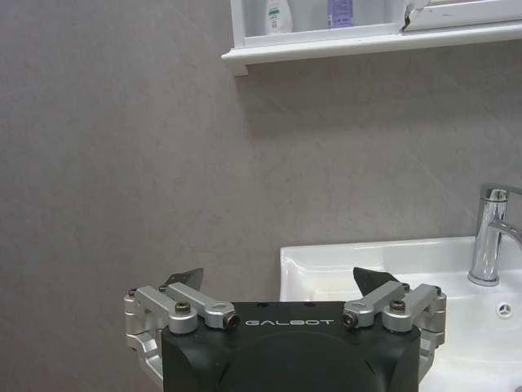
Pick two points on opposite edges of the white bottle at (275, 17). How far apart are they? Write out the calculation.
Real span ≈ 4.4 cm
Opposite edges: (265, 17), (291, 17)
Apparent span = 291 - 265 = 26 px
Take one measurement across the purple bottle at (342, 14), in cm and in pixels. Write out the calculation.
Real span ≈ 4.1 cm
Opposite edges: (328, 14), (352, 14)
Apparent span = 352 - 328 = 24 px
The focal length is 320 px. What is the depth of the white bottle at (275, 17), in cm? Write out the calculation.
Distance = focal length × real span / apparent span = 320 × 4.4 / 26 = 54.2 cm
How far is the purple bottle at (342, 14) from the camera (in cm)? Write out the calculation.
Distance = focal length × real span / apparent span = 320 × 4.1 / 24 = 54.7 cm
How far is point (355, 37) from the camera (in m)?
0.52
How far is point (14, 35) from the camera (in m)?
0.65
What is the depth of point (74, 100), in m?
0.67
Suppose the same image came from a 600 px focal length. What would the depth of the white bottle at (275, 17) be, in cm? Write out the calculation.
Distance = focal length × real span / apparent span = 600 × 4.4 / 26 = 101.5 cm
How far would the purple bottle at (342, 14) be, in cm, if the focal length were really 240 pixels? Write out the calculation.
Distance = focal length × real span / apparent span = 240 × 4.1 / 24 = 41.0 cm
